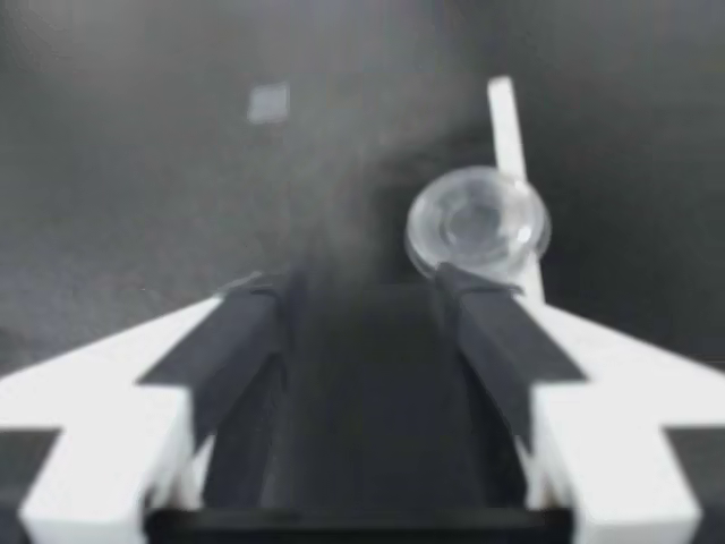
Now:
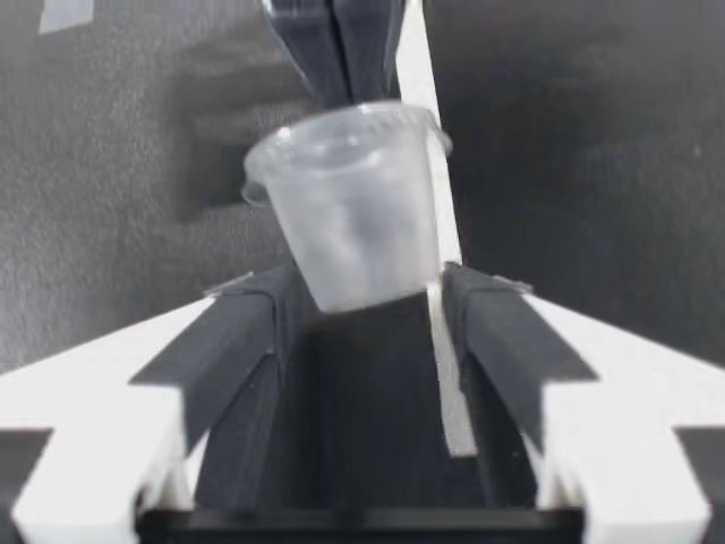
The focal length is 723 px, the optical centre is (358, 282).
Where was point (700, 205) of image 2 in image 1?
[691, 246]
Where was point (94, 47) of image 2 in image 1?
[288, 132]
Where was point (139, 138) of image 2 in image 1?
[320, 191]
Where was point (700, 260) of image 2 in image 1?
[689, 278]
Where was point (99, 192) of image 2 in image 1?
[293, 223]
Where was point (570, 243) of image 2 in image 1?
[606, 265]
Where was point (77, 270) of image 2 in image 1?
[279, 270]
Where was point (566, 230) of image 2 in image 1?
[604, 257]
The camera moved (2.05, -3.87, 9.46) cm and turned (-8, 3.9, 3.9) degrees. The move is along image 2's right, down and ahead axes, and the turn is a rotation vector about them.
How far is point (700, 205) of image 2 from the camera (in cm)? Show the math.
In image 1: (691, 246)
Lens distortion: small
Corrected for the turn = (691, 246) rotated by (8, -3.9, -3.9) degrees = (632, 125)
Disparity in y = 125 - 205 = -80 px
Pixels from centre = 125 - 282 = -157 px
Depth = (focal length * move down - pixels from centre * move ahead) / disparity = (723 * (-3.87) - (-157) * 9.46) / (-80) = (-2798.01 - (-1485.22)) / (-80) = -1312.79 / (-80) = 16.4 cm
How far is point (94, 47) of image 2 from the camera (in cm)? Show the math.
In image 1: (288, 132)
Lens distortion: small
Corrected for the turn = (288, 132) rotated by (8, -3.9, -3.9) degrees = (220, 28)
Disparity in x = 220 - 94 = 126 px
Pixels from centre = 220 - 358 = -138 px
Depth = (focal length * move right - pixels from centre * move ahead) / disparity = (723 * 2.05 - (-138) * 9.46) / 126 = (1482.15 - (-1305.48)) / 126 = 2787.63 / 126 = 22.1 cm
